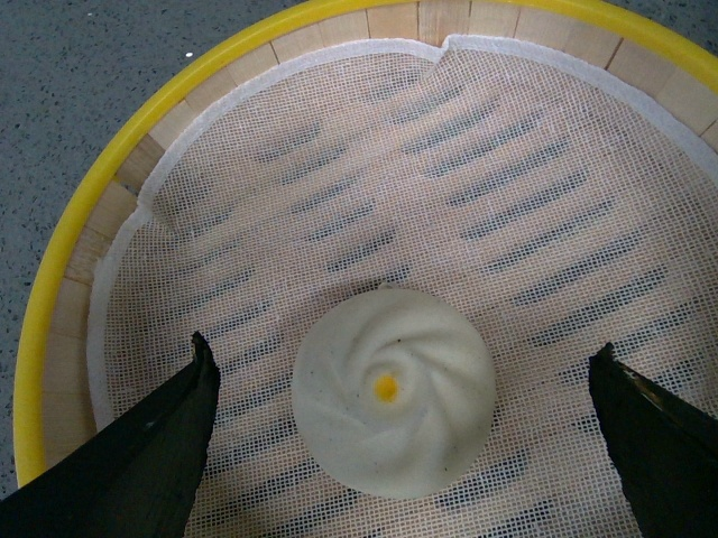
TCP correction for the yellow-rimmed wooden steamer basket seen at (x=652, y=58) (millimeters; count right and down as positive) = +77, -60
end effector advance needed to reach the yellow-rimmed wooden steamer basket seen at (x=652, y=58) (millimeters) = 66
